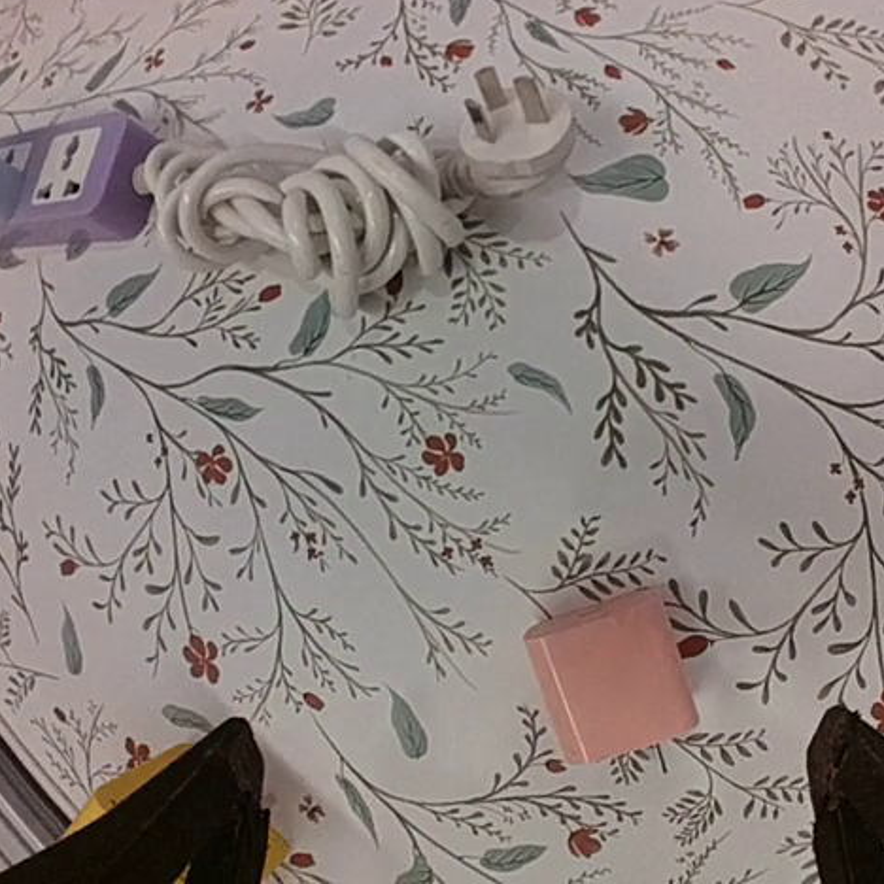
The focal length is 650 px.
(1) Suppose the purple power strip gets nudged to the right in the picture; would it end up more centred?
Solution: yes
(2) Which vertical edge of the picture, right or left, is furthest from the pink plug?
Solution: left
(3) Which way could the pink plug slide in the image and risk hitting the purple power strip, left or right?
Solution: left
